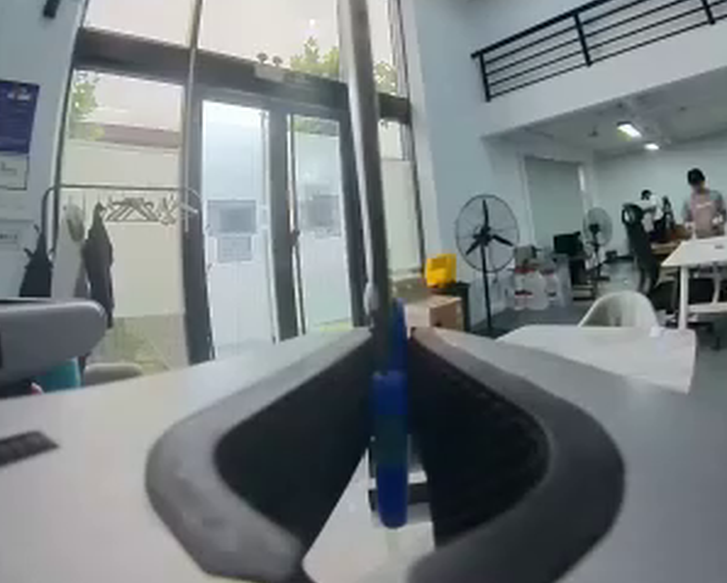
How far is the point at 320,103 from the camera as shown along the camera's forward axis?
3094 mm

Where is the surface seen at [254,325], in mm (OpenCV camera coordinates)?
(-852, 290, 3001)

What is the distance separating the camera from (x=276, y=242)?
10.023 feet

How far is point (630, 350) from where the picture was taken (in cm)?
90.8

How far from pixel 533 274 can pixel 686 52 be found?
2.810m

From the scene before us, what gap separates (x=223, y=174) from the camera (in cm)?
271.8

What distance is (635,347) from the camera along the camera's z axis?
91.0 cm

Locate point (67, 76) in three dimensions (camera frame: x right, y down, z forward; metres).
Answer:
(-2.049, -1.228, 1.828)

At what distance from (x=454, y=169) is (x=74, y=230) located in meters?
3.539

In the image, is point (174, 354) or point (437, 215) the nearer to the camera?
point (174, 354)

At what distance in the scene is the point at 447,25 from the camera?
3.723 metres

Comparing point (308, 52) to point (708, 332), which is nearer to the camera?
point (708, 332)

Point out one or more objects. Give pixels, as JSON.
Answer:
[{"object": "blue handle", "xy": [389, 423]}]

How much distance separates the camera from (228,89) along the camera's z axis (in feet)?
8.494

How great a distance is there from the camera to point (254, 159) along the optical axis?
9.373 ft

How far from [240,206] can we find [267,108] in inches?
35.16

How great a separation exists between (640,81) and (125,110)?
4548 millimetres

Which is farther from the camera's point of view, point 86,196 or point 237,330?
point 237,330
